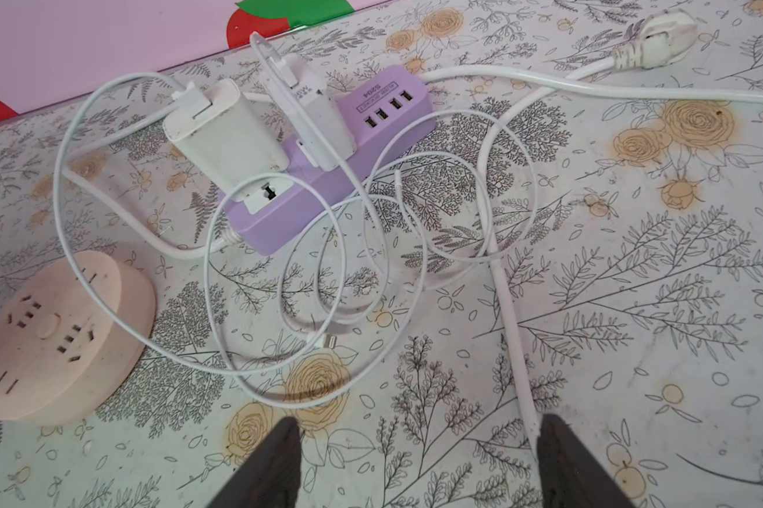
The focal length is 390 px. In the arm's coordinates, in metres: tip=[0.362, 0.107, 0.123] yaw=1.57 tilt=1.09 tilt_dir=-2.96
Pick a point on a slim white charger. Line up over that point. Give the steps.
Slim white charger: pixel (315, 118)
Spot straight below the gripper: (496, 465)
Offset right in the picture ≈ -0.073 m
Offset up in the picture ≈ 0.159 m
Picture right, in the arm's axes = (cos(yaw), sin(yaw)) = (cos(1.57), sin(1.57)) = (0.001, 1.000)
Picture up, in the arm's axes = (-sin(yaw), cos(yaw)) = (-1.000, 0.001)
Move = offset right · picture right + offset up · picture up = -0.073 · (0.001, 1.000) + 0.159 · (-1.000, 0.001) = (-0.159, -0.073) m
New position = tip + move = (0.362, 0.107) + (-0.159, -0.073) = (0.203, 0.034) m
Length of the move = √((-0.159)² + (-0.073)²) = 0.175 m
Already lined up (within 0.02 m)? 0.175 ≥ 0.02, so no
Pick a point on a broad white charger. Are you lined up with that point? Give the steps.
Broad white charger: pixel (224, 136)
Spot straight below the gripper: (496, 465)
Offset right in the picture ≈ -0.124 m
Offset up in the picture ≈ 0.152 m
Picture right, in the arm's axes = (cos(yaw), sin(yaw)) = (cos(1.57), sin(1.57)) = (0.001, 1.000)
Picture up, in the arm's axes = (-sin(yaw), cos(yaw)) = (-1.000, 0.001)
Move = offset right · picture right + offset up · picture up = -0.124 · (0.001, 1.000) + 0.152 · (-1.000, 0.001) = (-0.152, -0.124) m
New position = tip + move = (0.362, 0.107) + (-0.152, -0.124) = (0.210, -0.017) m
Length of the move = √((-0.152)² + (-0.124)²) = 0.196 m
Lined up (within 0.02 m)? 0.196 ≥ 0.02, so no
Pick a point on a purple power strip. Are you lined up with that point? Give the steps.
Purple power strip: pixel (291, 214)
Spot straight below the gripper: (496, 465)
Offset right in the picture ≈ -0.116 m
Offset up in the picture ≈ 0.136 m
Picture right, in the arm's axes = (cos(yaw), sin(yaw)) = (cos(1.57), sin(1.57)) = (0.001, 1.000)
Picture up, in the arm's axes = (-sin(yaw), cos(yaw)) = (-1.000, 0.001)
Move = offset right · picture right + offset up · picture up = -0.116 · (0.001, 1.000) + 0.136 · (-1.000, 0.001) = (-0.136, -0.116) m
New position = tip + move = (0.362, 0.107) + (-0.136, -0.116) = (0.226, -0.009) m
Length of the move = √((-0.136)² + (-0.116)²) = 0.179 m
Lined up (within 0.02 m)? 0.179 ≥ 0.02, so no
